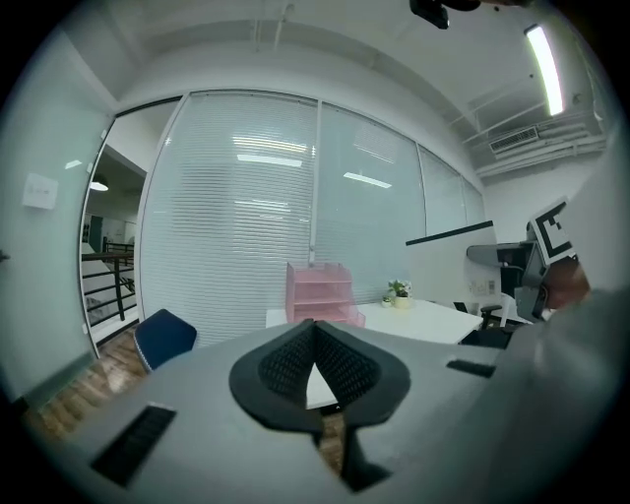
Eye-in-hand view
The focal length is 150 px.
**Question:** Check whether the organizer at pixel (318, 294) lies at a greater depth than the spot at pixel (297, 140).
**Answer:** nope

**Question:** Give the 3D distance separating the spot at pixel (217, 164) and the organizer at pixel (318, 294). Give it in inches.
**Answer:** The direct distance between the spot at pixel (217, 164) and the organizer at pixel (318, 294) works out to 38.2 inches.

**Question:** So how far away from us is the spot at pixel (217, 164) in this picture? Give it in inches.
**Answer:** Seen from the camera, the spot at pixel (217, 164) lies at a depth of 30.0 inches.

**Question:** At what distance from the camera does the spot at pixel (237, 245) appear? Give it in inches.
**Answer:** The distance from the camera to the spot at pixel (237, 245) is 31.0 inches.

